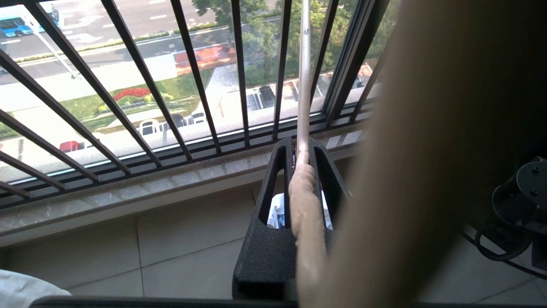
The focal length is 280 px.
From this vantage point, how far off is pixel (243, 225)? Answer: Measured from the camera, pixel (243, 225) is 119.0 cm away.
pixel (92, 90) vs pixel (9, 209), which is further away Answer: Between pixel (92, 90) and pixel (9, 209), the greater distance from the camera belongs to pixel (9, 209).
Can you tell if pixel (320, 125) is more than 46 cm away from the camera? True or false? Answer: true
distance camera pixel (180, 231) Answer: From where the picture was taken, pixel (180, 231) is about 115.7 cm away.
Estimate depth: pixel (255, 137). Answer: The distance between the lens and pixel (255, 137) is 104.1 cm.
